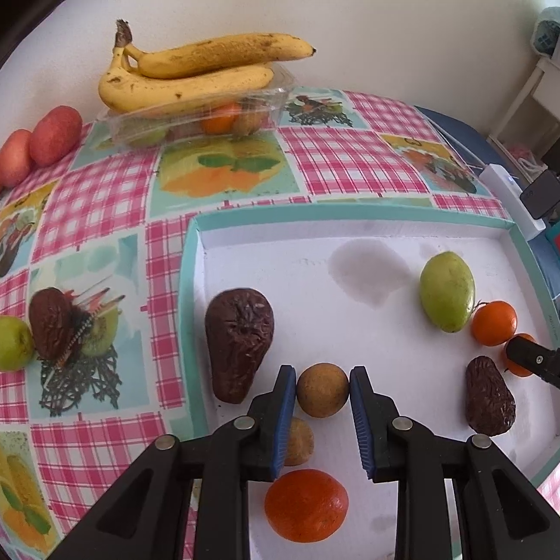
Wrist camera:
1. If a hook dragged the smaller dark fruit at pixel <488, 396> horizontally until it lined up with the picture's centre, would it move left or right? Format: JSON
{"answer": "left"}
2. For someone standing across from the camera and looking straight back at it, is the smaller dark fruit at pixel <488, 396> to the right or left of the big wrinkled dark fruit at pixel <238, 343>? Format: JSON
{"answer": "left"}
